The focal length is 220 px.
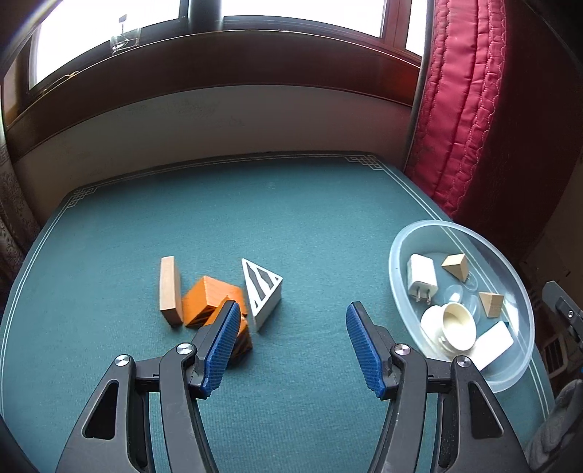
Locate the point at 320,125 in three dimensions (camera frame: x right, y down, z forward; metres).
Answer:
(0.060, -0.257, 0.424)

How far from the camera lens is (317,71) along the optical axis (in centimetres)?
33.0

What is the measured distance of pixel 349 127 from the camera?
438 mm

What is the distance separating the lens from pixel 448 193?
0.324 meters

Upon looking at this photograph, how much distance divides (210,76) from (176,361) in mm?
425

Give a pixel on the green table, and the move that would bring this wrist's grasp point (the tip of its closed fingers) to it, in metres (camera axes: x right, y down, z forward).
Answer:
(291,226), offset (0.000, -0.060, 0.146)

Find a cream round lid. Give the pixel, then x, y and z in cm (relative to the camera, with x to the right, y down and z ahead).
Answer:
(457,326), at (15.8, 7.6, 16.2)

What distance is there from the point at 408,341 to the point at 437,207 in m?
0.282

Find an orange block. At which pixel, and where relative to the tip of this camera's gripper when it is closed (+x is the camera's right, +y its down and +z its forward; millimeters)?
(209, 302), offset (-63, 9, 31)

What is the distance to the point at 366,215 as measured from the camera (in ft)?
1.001

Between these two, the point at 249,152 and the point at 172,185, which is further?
the point at 249,152

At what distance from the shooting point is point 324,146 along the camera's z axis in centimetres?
46.3

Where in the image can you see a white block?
(492, 345)

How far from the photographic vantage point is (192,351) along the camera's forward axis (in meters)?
0.072

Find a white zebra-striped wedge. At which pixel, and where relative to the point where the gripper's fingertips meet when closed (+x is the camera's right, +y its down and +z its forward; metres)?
[263, 291], offset (-0.022, 0.000, 0.041)

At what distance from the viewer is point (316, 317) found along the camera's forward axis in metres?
0.190

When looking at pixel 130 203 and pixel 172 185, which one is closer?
pixel 130 203

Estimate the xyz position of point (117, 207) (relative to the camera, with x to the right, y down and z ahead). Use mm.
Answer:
(-290, -66, 288)

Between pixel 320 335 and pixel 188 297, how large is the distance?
0.395 feet

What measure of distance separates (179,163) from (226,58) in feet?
0.758

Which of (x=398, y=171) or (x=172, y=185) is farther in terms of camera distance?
(x=398, y=171)

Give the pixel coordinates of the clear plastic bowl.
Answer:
[400,240]

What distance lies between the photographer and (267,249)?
0.246 meters
